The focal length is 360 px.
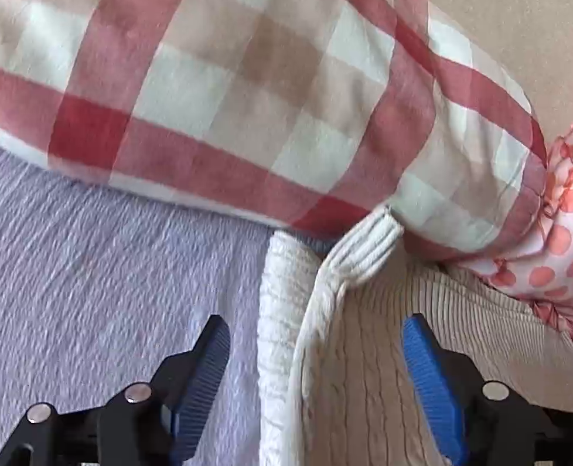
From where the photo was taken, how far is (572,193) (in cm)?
25.4

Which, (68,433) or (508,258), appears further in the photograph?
(508,258)

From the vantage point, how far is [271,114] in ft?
0.482

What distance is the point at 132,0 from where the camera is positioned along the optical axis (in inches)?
4.38

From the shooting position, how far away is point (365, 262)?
0.176 meters

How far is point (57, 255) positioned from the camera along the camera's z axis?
0.476ft

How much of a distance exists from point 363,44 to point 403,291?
0.533 ft

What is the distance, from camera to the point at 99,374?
5.05 inches

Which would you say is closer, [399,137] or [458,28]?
[399,137]

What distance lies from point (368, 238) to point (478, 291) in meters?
0.182

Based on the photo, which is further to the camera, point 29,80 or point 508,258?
point 508,258

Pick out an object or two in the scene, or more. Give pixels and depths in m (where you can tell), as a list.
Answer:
- knit [367,250]: 0.180 m
- red-and-white checked bolster [232,85]: 0.136 m
- cream cable-knit sweater [367,444]

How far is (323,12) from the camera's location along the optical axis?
14.1cm

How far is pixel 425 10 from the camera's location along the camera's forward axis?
193mm

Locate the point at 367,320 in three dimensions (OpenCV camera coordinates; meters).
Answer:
(0.047, 0.052, 0.204)

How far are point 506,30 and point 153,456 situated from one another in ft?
1.193

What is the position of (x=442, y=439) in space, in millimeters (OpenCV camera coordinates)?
(38, 52, 72)

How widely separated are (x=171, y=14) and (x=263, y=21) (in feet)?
0.127
